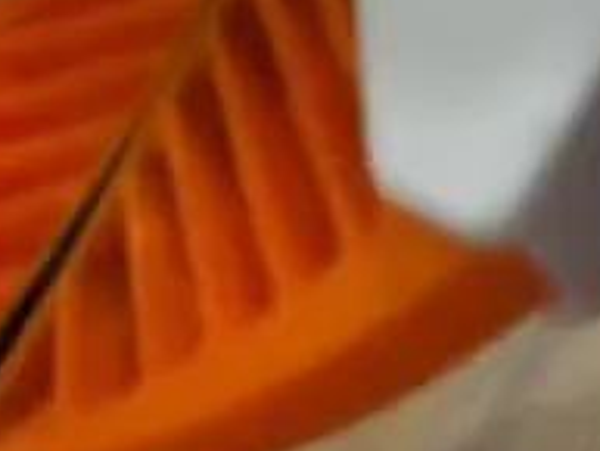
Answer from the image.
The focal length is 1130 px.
The point at column 449, row 321 lies at roughly 11.7 cm from the camera.
In this image, the depth of the point at column 219, row 384 is roughly 12.0 cm.
The distance between the lens and the point at column 349, row 356 is 11.6 cm.
The additional distance from the camera to the point at column 458, row 430, beyond the point at column 231, row 38, is 27.6 cm.
In this image, the depth of the point at column 45, row 237 is roughly 14.6 cm.
The vector from the point at column 458, row 430 to the point at column 349, row 356 has a length of 30.4 cm.
The point at column 181, row 82 lies at roughly 13.5 cm from the camera.
